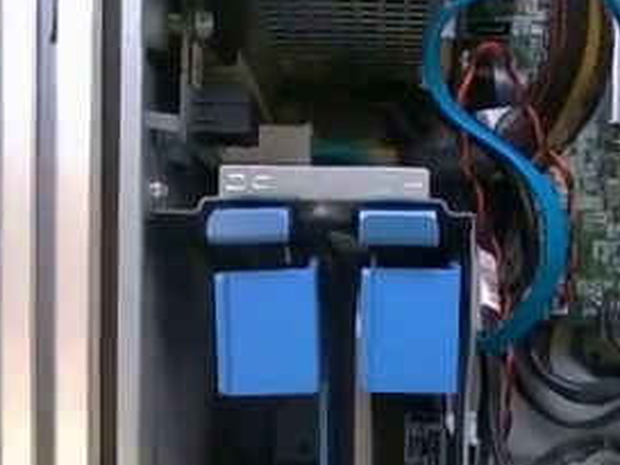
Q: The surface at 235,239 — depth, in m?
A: Approximately 0.189 metres
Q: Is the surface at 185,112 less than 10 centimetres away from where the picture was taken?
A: No
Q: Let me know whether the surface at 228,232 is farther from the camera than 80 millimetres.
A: Yes
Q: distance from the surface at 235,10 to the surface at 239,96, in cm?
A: Approximately 2.8 centimetres
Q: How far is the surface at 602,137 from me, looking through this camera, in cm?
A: Approximately 32.5 centimetres
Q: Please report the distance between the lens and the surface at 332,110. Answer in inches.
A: Approximately 12.9 inches
